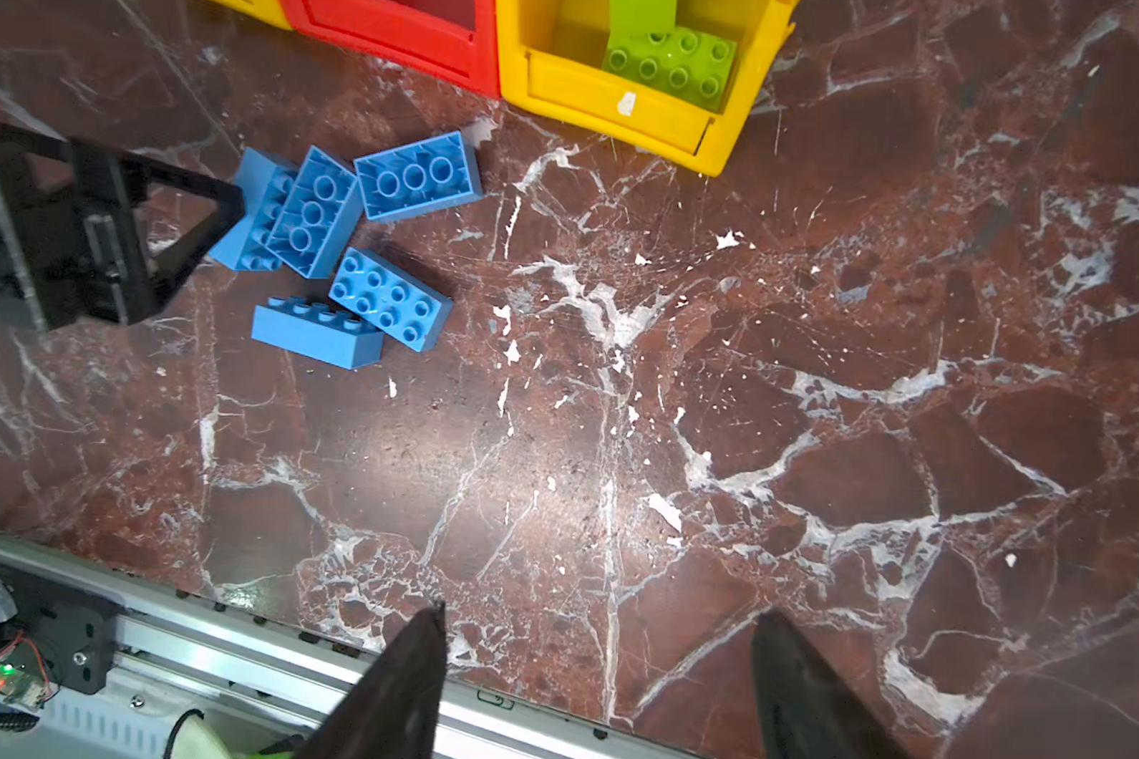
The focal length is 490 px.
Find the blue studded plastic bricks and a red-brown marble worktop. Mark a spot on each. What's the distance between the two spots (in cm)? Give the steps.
Blue studded plastic bricks: at (314, 215), depth ≈ 28.7 cm
Red-brown marble worktop: at (740, 369), depth ≈ 28.7 cm
Gap in the image plane ≈ 26.6 cm
Depth gap = 28.7 − 28.7 = 0.0 cm
Distance = √(gap in the image plane² + depth gap²) = √(26.6² + 0.0²) = 26.6 cm
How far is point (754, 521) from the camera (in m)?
0.299
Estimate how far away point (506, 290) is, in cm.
29.7
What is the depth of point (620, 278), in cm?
28.8
